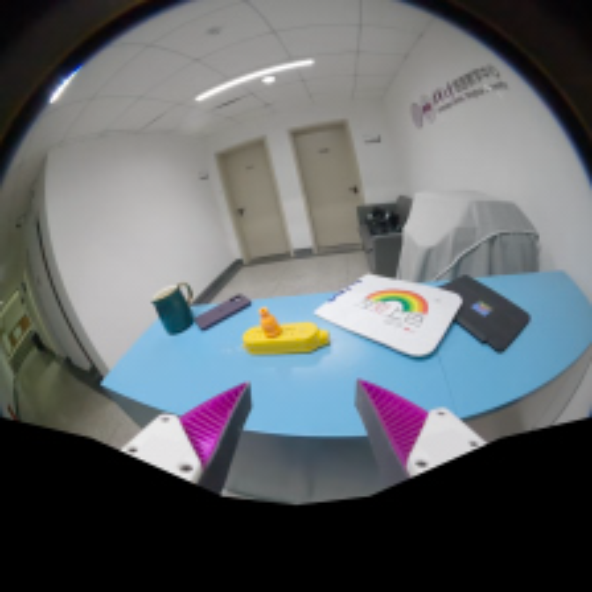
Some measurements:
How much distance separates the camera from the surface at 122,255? Estimated at 170.3 centimeters.
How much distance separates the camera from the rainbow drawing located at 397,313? Estimated at 44.0 centimeters.
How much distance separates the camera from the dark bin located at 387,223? Estimated at 244.3 centimeters.
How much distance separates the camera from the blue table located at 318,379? Estimated at 35.9 centimeters.
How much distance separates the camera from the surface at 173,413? Estimated at 33.3 centimeters.
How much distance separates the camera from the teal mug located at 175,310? Estimated at 56.2 centimeters.
